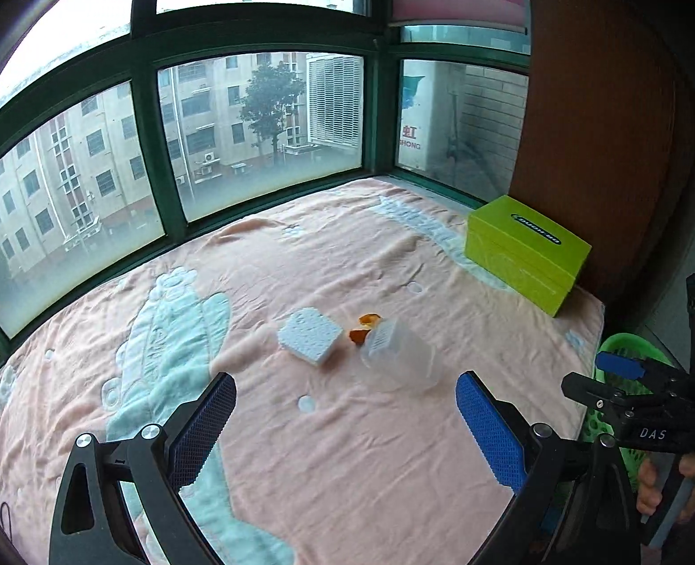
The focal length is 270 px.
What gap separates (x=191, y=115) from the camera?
426 millimetres

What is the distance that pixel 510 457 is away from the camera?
59mm

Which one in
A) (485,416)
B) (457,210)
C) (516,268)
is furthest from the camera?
(457,210)

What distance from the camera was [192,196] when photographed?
52.7cm

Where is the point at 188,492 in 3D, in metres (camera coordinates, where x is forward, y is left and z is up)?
(0.174, 0.157, -0.204)

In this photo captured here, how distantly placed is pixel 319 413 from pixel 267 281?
0.232 m

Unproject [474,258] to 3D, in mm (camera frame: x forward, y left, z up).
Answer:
(453, -226, 45)

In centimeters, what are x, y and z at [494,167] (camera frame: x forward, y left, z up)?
(103.2, -66.6, 53.0)

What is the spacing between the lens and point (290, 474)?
203 millimetres

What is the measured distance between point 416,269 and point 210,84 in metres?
0.569

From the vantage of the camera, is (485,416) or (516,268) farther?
(516,268)

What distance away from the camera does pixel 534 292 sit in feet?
1.192

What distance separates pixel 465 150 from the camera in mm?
1022

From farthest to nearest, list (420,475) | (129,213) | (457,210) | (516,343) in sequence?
(457,210), (129,213), (516,343), (420,475)

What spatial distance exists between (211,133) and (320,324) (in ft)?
1.616

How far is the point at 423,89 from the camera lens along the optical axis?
31.34 inches

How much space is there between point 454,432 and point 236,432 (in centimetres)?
22.3

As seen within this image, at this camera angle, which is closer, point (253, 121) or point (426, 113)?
point (253, 121)

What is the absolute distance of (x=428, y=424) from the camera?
0.792 ft

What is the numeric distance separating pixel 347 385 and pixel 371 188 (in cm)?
57.0

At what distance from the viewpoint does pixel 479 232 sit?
0.416 m

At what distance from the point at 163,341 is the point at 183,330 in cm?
3.7

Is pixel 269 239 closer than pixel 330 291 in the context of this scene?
No
